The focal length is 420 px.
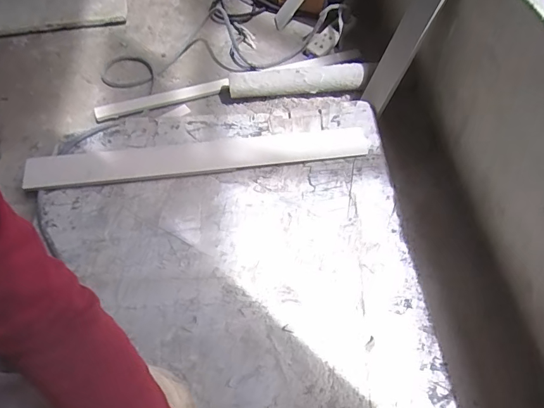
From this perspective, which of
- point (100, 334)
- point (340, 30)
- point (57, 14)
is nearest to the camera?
point (100, 334)

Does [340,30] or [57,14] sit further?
[57,14]

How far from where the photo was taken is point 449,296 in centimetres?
62.9

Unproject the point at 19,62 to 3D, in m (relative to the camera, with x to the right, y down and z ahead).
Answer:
(-0.584, -0.327, 0.959)

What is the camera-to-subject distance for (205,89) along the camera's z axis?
2.855 feet

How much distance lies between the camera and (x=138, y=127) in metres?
0.787

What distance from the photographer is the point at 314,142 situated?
0.746m

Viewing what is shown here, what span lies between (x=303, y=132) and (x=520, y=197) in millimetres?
354

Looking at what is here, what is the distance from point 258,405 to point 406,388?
0.190 m

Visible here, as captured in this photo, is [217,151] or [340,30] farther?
[340,30]

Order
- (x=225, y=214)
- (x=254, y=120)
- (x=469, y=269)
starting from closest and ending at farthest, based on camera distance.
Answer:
(x=469, y=269) < (x=225, y=214) < (x=254, y=120)

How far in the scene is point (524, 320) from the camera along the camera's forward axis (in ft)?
1.829

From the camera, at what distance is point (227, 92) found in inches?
33.59

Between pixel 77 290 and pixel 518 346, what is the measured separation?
542 mm

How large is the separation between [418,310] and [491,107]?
1.013 ft

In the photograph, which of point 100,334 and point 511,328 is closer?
point 100,334

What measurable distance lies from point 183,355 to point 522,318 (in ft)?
1.490

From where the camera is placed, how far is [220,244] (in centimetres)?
66.8

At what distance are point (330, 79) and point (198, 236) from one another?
0.402 metres

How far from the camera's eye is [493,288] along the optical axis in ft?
1.957

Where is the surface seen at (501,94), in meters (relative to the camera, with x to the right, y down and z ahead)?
(0.321, -0.153, 0.597)

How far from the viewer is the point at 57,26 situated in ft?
3.238

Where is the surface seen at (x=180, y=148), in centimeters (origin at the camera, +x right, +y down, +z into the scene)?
(-16.4, -10.0, 75.3)
